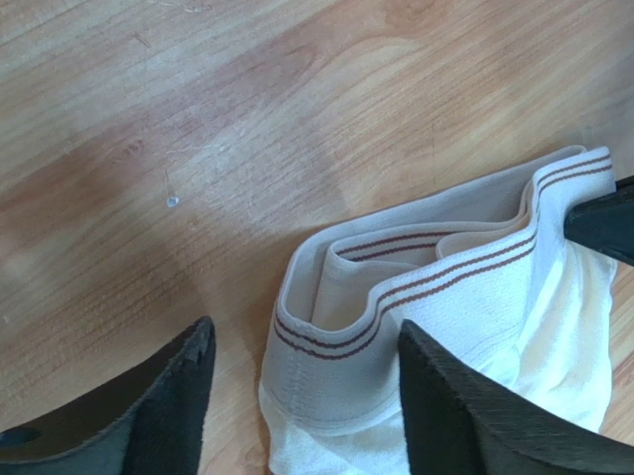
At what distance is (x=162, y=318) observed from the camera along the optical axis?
14.4 cm

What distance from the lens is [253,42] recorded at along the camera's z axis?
5.41 inches

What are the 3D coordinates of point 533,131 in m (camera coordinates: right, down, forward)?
(0.074, -0.036, 0.193)

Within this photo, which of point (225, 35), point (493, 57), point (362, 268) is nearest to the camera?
point (225, 35)

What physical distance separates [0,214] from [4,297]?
0.063 feet

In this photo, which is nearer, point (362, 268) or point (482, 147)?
point (362, 268)

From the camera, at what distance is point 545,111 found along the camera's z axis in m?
0.193

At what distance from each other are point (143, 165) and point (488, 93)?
109mm

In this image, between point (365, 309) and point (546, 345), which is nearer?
point (365, 309)

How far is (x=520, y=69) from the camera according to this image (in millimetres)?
183

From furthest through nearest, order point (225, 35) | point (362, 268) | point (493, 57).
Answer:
point (493, 57) → point (362, 268) → point (225, 35)

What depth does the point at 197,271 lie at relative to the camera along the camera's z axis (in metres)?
0.146

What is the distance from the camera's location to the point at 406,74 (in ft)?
0.530

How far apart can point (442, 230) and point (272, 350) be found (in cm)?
6.2

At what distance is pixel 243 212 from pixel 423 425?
0.070 metres

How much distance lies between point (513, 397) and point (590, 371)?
13.7 centimetres

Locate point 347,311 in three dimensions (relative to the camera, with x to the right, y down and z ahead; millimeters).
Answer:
(8, 20, 152)

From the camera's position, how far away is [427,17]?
0.160m

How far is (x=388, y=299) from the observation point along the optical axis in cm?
14.4

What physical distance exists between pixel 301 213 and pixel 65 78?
0.067 m

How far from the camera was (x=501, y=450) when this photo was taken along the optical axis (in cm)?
7.0

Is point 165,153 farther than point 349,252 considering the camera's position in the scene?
No

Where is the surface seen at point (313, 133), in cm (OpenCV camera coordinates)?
(-0.1, -2.8, 15.2)
